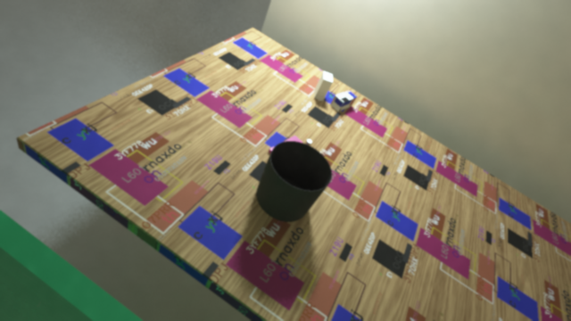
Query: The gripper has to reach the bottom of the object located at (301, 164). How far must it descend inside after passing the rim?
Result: About 10.0cm
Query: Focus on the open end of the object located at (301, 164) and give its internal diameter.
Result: About 11.5cm
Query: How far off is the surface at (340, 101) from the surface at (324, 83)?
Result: About 6.5cm
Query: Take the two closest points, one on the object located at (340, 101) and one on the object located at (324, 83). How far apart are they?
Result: About 2.1cm
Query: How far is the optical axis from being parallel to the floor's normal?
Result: About 48 deg
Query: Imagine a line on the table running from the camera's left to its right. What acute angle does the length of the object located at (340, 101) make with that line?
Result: About 45 deg
